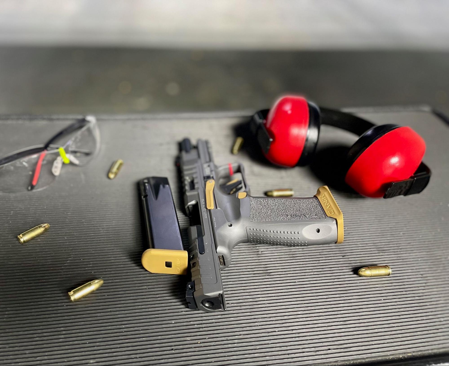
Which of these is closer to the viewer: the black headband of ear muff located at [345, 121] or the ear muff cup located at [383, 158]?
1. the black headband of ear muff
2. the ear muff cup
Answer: 2. the ear muff cup
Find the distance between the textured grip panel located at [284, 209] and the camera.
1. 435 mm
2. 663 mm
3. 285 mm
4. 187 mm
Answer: 1. 435 mm
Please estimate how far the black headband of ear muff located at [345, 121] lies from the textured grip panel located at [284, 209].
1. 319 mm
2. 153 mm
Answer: 2. 153 mm
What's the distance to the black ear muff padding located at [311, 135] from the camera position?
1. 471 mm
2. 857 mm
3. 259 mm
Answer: 1. 471 mm
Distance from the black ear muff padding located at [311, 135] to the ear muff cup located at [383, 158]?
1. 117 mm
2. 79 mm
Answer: 2. 79 mm
